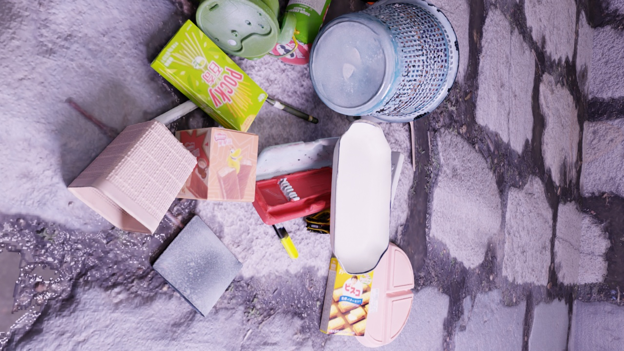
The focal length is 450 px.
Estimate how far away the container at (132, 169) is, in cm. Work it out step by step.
Opposite edges: (178, 141), (104, 218)
Real span ≈ 13.0 cm
Span in the image = √((178 - 104)² + (218 - 141)²) = 107 px
Distance from the camera = focal length × real span / span in the image = 450 × 13.0 / 107 = 54.7 cm
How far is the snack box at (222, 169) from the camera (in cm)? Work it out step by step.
Opposite edges: (175, 136), (258, 136)
Real span ≈ 11.4 cm
Span in the image = 258 - 175 = 83 px
Distance from the camera = focal length × real span / span in the image = 450 × 11.4 / 83 = 61.8 cm
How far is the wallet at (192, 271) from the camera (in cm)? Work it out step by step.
Opposite edges: (173, 240), (225, 290)
Real span ≈ 10.5 cm
Span in the image = √((225 - 173)² + (290 - 240)²) = 72 px
Distance from the camera = focal length × real span / span in the image = 450 × 10.5 / 72 = 65.6 cm
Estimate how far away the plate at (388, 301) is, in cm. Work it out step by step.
Opposite edges: (396, 245), (369, 347)
Real span ≈ 23.0 cm
Span in the image = √((396 - 369)² + (347 - 245)²) = 106 px
Distance from the camera = focal length × real span / span in the image = 450 × 23.0 / 106 = 97.6 cm
